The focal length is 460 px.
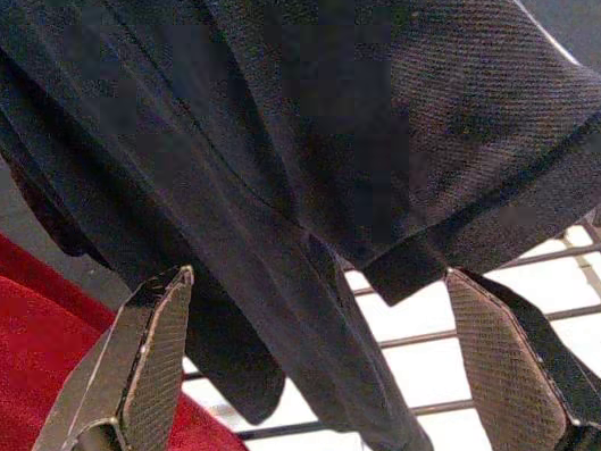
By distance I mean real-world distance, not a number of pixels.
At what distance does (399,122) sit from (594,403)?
70mm

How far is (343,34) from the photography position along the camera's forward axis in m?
0.10

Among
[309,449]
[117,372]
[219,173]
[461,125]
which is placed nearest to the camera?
[117,372]

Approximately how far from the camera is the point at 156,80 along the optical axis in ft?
0.42

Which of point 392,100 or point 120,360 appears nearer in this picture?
point 120,360

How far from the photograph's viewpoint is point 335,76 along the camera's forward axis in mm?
109

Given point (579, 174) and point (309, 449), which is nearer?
point (579, 174)

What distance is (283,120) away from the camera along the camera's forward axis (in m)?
0.12

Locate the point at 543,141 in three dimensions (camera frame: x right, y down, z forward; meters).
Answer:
(0.060, -0.021, 0.114)

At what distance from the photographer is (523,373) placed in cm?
8.0

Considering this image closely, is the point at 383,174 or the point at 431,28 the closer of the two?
the point at 431,28

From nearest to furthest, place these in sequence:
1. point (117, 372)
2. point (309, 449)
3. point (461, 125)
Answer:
point (117, 372)
point (461, 125)
point (309, 449)

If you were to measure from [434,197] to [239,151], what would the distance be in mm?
59

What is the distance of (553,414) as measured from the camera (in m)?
0.07

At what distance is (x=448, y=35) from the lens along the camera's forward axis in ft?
0.31

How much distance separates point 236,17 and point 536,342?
88 millimetres

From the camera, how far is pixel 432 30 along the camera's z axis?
94mm

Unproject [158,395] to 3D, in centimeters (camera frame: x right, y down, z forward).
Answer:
(-2.5, 3.0, 8.1)

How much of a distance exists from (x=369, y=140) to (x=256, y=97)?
31mm

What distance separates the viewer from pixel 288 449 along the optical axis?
2.434ft

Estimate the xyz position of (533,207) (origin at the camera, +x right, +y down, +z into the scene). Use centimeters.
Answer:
(6.3, -0.5, 12.6)

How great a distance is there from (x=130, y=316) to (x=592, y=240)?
797mm

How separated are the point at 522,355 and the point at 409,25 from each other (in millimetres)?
67
